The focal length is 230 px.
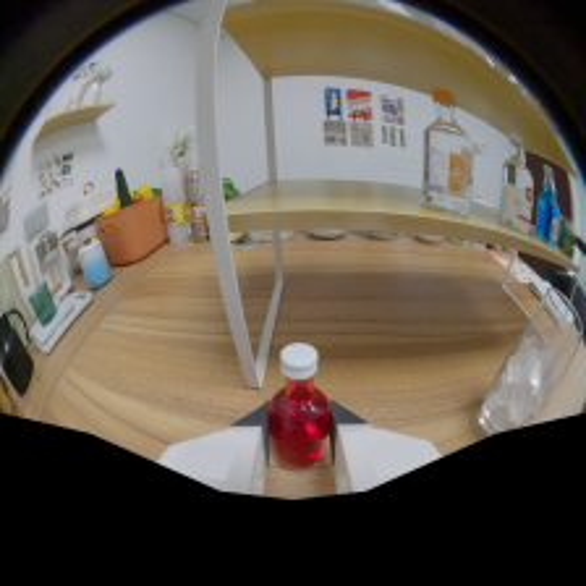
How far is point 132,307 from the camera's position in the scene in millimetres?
322

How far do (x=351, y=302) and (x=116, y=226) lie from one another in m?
0.554

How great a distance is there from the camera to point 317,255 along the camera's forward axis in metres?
0.456

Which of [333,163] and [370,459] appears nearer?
[370,459]

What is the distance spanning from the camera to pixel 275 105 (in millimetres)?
1364

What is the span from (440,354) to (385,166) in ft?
6.173

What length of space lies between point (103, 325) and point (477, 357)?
54.9cm

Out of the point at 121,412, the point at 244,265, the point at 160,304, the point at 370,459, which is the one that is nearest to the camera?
the point at 370,459

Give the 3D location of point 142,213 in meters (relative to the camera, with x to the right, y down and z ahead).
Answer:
(-0.375, -0.203, 0.452)

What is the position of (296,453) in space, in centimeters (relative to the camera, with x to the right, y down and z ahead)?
(0.2, 9.0, 10.7)

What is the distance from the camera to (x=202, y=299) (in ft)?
1.097

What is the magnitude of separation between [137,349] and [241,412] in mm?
173

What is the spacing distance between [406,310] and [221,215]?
273 mm

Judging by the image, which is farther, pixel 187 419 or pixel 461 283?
pixel 461 283

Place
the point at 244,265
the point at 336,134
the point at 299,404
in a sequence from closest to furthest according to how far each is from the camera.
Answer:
1. the point at 299,404
2. the point at 244,265
3. the point at 336,134

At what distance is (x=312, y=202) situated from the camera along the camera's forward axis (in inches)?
5.01

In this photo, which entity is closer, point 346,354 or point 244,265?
point 346,354

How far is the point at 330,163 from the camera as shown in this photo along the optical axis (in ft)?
5.330

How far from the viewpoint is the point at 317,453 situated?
11.2 centimetres

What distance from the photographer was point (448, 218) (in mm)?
107

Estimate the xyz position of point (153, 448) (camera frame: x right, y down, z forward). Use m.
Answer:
(-0.123, 0.136, 0.136)

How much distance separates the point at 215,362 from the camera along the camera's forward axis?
23.0cm

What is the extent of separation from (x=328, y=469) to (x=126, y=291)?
1.484 feet
